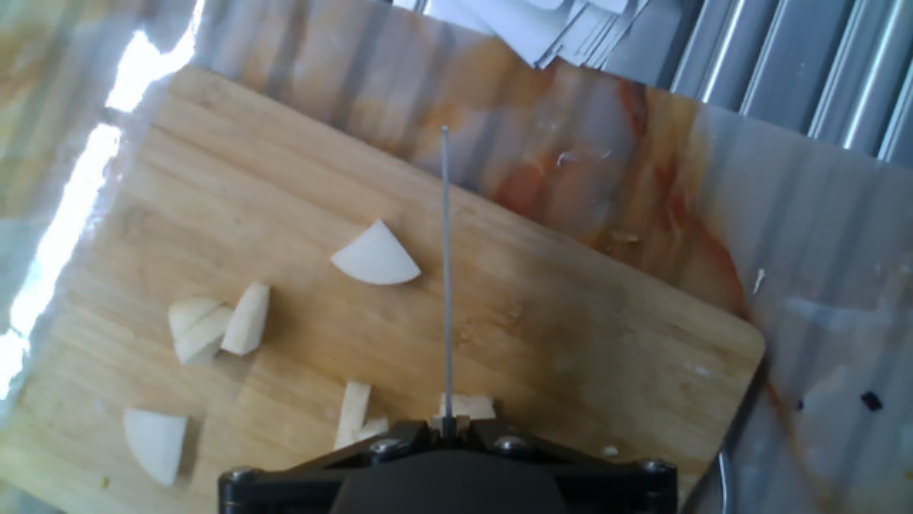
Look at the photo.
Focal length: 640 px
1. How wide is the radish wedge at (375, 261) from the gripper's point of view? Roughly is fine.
26mm
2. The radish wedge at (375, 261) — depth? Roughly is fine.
324mm
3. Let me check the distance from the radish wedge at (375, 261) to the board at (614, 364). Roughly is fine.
131mm
